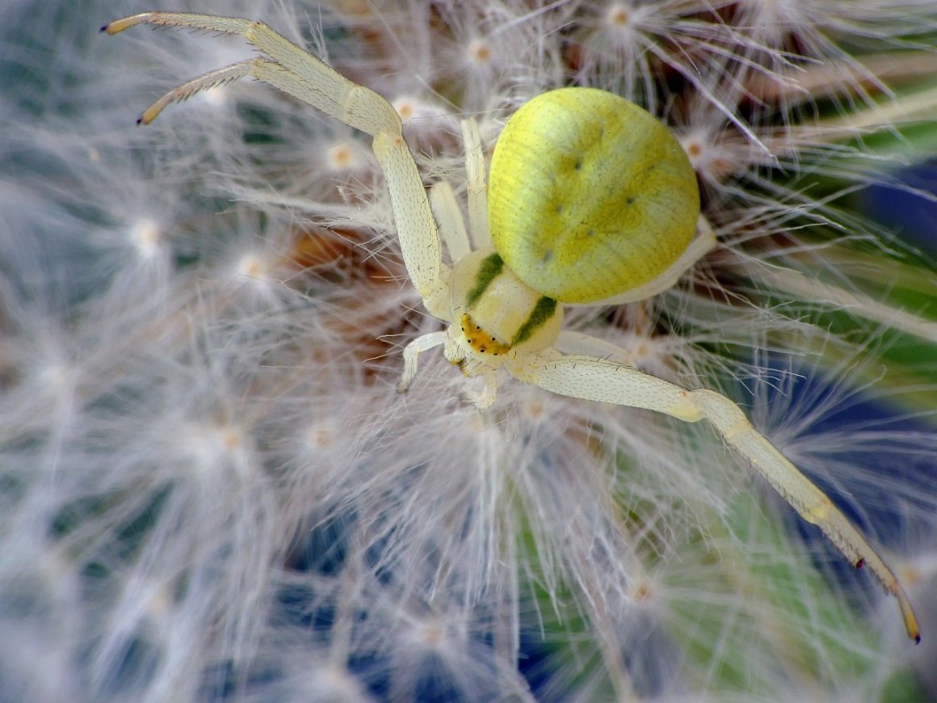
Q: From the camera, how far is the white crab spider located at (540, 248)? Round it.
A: 3 cm
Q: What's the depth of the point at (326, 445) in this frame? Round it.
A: 4 cm
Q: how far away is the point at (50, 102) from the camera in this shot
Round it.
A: 4 cm
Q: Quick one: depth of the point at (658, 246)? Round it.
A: 3 cm
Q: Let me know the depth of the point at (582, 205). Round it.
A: 3 cm
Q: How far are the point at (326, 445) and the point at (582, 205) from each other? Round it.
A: 1 cm
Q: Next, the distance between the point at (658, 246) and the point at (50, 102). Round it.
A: 2 cm
